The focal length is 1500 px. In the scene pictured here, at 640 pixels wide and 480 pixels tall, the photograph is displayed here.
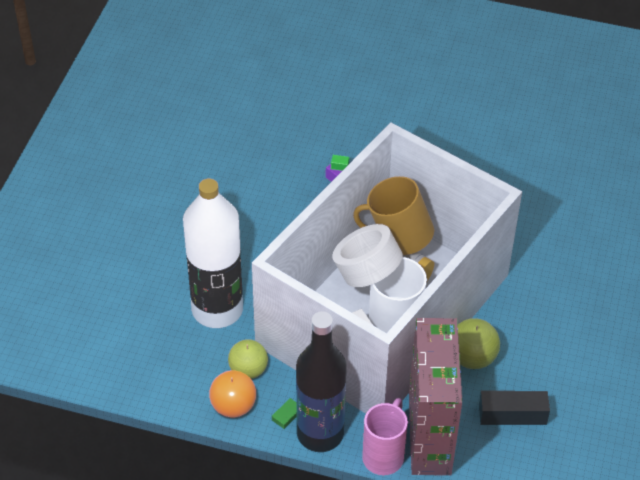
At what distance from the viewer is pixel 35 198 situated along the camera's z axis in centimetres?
270.9

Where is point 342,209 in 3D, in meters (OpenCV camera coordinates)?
(0.038, -0.051, 2.502)

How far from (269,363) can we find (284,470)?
2.685 feet

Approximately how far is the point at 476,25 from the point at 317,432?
1.05 metres

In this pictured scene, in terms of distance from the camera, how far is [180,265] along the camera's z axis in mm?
2613

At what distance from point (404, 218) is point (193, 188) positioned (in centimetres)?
44.9

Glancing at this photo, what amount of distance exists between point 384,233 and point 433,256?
0.20 metres

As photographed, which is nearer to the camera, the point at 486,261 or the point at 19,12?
the point at 486,261

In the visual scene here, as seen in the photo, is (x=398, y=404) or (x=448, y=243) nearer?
(x=398, y=404)

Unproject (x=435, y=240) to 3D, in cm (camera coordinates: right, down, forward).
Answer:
(20.4, 0.1, 264.7)

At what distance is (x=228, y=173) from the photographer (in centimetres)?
275.2

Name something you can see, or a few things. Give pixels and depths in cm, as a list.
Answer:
- bottle (320, 389): 223.7 cm
- mug (400, 213): 247.0 cm

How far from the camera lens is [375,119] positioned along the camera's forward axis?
2.84 m

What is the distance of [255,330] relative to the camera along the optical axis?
2.47m

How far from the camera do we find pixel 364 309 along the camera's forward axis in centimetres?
255.2

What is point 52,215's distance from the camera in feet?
8.80

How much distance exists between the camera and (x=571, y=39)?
2.99 m

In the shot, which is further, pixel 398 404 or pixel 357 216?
pixel 357 216
